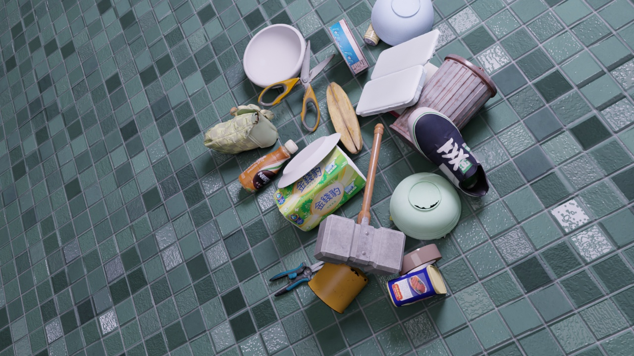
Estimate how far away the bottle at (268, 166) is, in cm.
113.5
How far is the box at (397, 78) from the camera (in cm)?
101.7
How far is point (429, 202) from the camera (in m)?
0.916
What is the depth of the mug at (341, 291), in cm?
99.3
